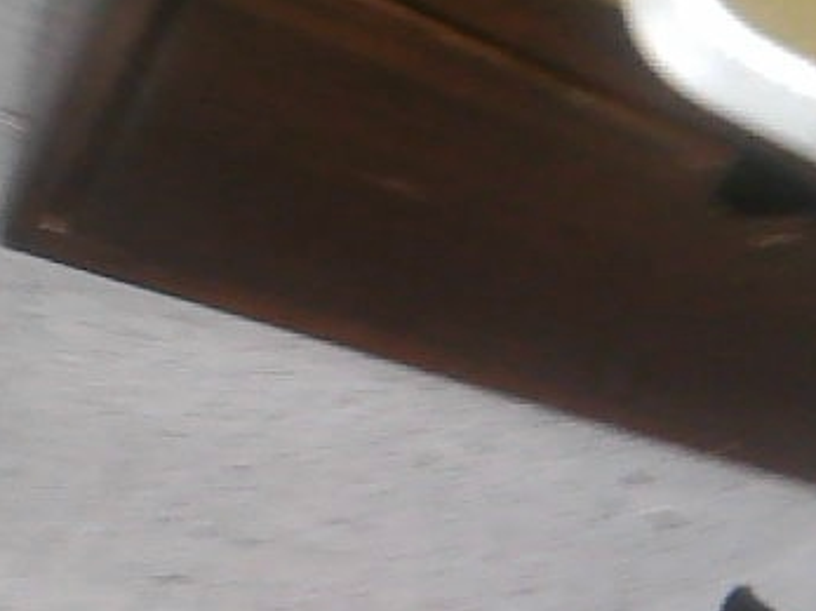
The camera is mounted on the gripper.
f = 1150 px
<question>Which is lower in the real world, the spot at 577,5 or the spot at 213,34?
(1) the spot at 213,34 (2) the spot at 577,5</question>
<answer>1</answer>
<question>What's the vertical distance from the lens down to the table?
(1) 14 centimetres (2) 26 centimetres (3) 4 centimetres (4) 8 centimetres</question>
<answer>2</answer>
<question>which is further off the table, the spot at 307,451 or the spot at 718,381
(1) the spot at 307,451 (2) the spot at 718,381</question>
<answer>2</answer>
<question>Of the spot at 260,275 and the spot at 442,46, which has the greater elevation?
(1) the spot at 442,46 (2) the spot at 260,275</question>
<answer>1</answer>
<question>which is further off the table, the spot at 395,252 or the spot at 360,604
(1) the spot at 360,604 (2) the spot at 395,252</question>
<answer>2</answer>
